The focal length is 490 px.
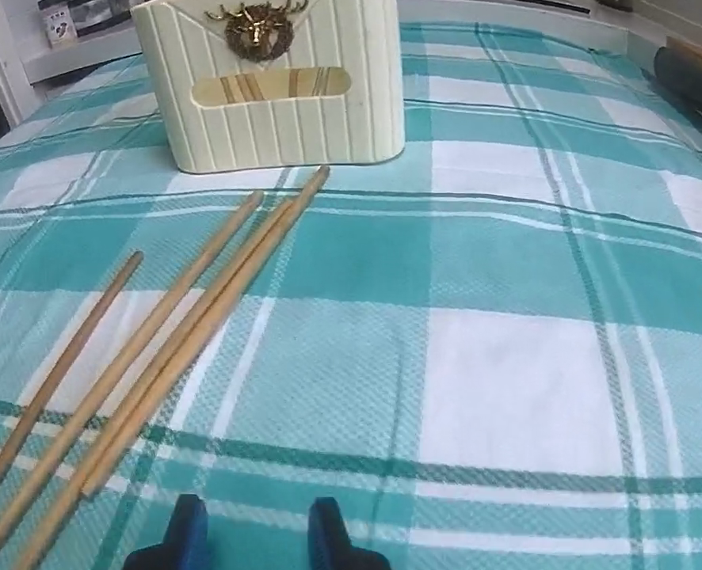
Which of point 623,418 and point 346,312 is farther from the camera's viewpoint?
point 346,312

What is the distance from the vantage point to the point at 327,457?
152 mm

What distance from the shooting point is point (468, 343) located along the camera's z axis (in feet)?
0.623

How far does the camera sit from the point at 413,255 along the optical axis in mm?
234

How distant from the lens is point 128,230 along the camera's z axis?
0.270 m

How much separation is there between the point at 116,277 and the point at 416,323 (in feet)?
0.500

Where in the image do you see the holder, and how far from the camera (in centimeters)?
(272, 78), 27.4 centimeters

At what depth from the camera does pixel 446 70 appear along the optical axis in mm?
486

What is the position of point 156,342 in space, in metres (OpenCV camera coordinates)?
(-0.082, 0.023, 0.193)

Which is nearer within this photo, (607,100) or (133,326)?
(133,326)

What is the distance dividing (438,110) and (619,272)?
0.222 meters

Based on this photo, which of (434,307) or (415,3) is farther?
(415,3)

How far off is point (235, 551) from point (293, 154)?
24.5cm

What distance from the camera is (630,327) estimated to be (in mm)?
196

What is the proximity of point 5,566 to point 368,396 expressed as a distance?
0.474 feet

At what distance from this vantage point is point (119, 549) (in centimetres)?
12.3

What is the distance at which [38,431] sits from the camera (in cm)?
15.9

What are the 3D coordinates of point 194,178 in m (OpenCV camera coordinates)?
(-0.102, -0.075, 0.313)
